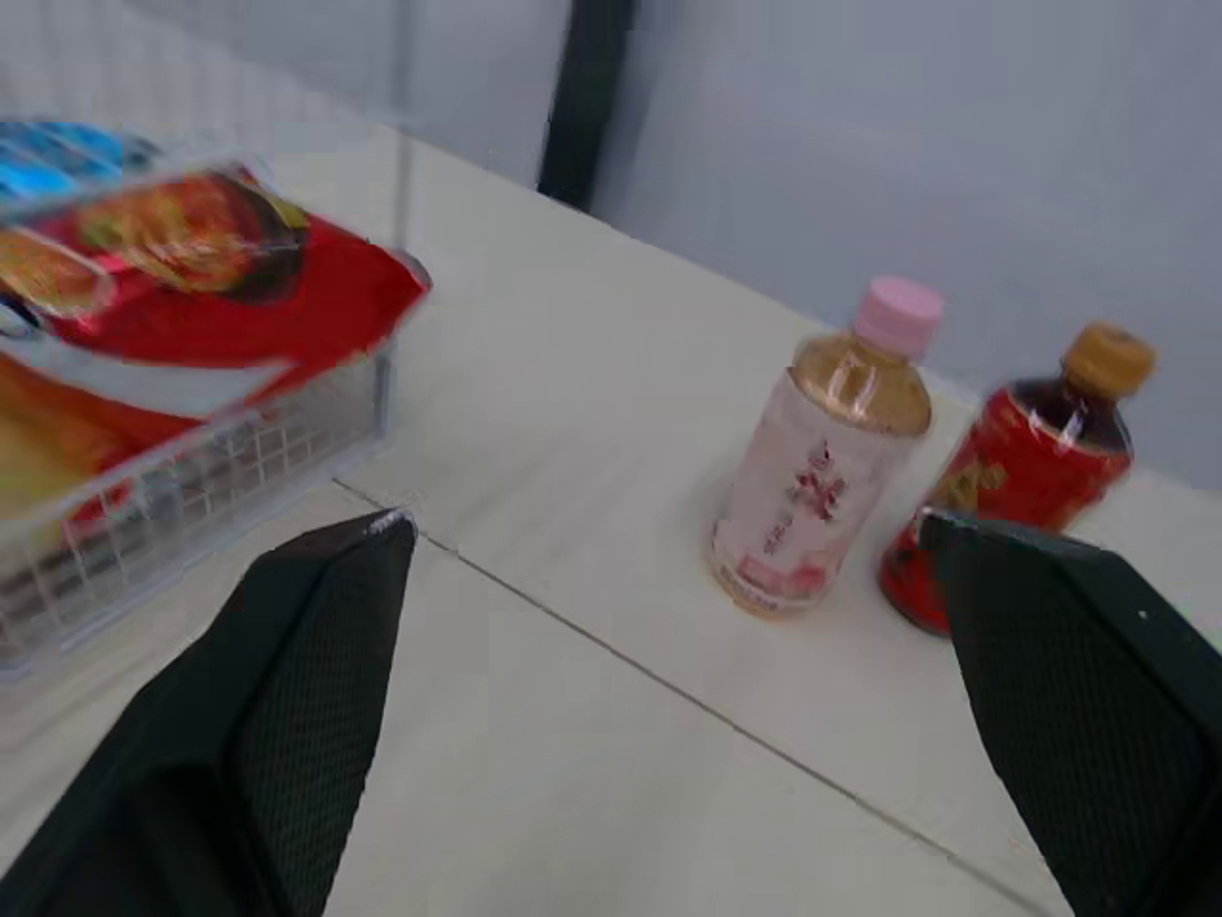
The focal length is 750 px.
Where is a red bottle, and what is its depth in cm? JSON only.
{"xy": [1011, 490], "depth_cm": 31.0}
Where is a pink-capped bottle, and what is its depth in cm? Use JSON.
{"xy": [823, 476], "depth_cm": 29.4}
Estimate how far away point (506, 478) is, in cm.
37.1
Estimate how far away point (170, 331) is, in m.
0.223
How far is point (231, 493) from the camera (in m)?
0.300
